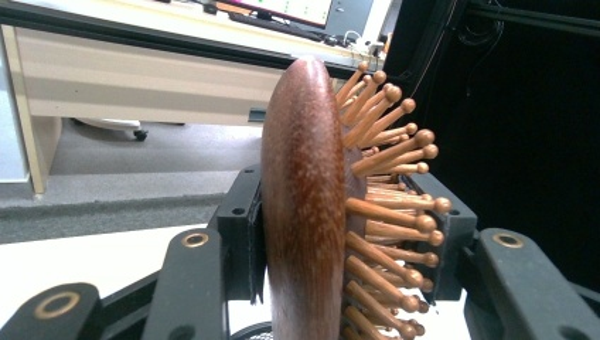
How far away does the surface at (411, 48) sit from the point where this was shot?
Approx. 1.23 m
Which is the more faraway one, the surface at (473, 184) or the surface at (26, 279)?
The surface at (473, 184)
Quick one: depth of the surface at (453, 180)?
Approx. 1.36 m
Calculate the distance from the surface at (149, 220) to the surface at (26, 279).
Approx. 1.01 m
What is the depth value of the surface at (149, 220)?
Approx. 1.21 m
